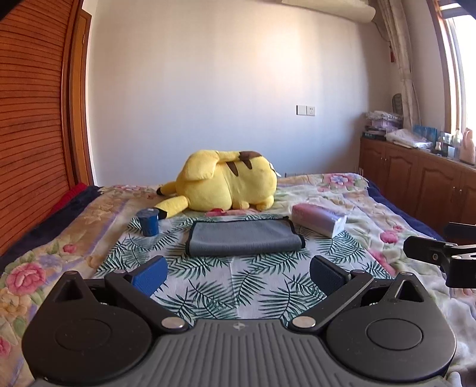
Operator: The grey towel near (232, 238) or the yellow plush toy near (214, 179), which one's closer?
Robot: The grey towel is closer.
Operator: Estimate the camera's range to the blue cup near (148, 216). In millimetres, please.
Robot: Somewhere near 583 millimetres.
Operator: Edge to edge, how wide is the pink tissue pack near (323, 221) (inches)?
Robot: roughly 2.9 inches
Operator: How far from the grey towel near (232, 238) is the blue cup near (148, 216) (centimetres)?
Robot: Roughly 24.4 centimetres in a straight line.
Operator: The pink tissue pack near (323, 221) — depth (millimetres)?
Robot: About 604 millimetres from the camera.
